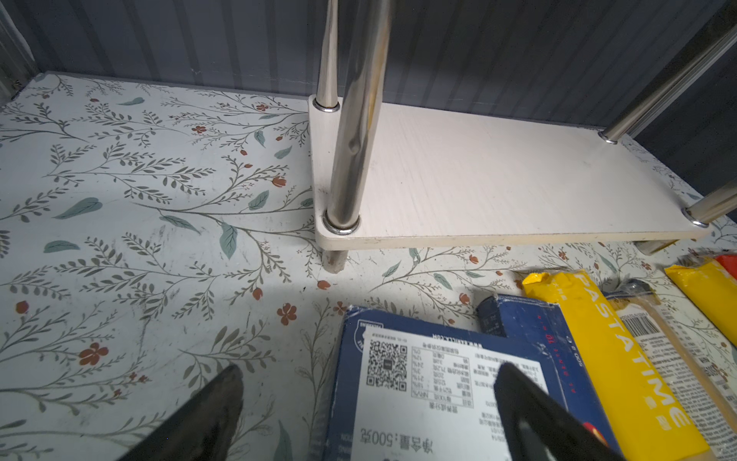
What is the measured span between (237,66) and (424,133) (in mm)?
317

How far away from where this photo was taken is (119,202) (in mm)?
245

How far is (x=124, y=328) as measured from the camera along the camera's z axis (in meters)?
0.19

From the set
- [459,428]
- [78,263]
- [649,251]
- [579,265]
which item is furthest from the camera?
[649,251]

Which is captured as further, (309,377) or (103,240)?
(103,240)

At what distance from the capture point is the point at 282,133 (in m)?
0.35

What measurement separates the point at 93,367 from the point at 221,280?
0.09 meters

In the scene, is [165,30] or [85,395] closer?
[85,395]

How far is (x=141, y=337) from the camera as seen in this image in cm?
18.8

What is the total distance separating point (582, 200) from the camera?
0.30 meters

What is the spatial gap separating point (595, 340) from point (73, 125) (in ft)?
1.90

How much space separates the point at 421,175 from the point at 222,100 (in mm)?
308

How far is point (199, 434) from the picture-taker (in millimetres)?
70

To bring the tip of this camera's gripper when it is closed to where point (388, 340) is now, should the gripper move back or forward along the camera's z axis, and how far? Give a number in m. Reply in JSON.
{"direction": "forward", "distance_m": 0.055}

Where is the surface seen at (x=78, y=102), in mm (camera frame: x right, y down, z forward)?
(-343, -143, 306)

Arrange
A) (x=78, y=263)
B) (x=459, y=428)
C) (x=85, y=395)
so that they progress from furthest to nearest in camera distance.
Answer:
(x=78, y=263)
(x=85, y=395)
(x=459, y=428)

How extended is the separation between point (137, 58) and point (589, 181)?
636 millimetres

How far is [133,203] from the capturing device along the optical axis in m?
0.25

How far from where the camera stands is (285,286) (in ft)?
0.76

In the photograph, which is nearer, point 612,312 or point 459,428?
point 459,428

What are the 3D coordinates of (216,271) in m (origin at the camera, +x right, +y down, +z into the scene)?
(-0.135, 0.033, 0.228)

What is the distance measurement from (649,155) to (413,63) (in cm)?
59.2

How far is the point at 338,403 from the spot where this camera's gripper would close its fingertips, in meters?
0.05

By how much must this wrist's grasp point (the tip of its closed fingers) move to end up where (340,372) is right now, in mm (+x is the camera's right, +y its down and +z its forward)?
(-14, 19, 43)

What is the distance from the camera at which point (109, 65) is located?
368 millimetres

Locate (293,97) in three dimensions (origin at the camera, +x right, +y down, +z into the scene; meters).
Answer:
(-0.120, -0.199, 0.412)

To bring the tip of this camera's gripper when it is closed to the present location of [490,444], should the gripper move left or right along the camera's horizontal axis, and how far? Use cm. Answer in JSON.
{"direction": "right", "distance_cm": 6.3}
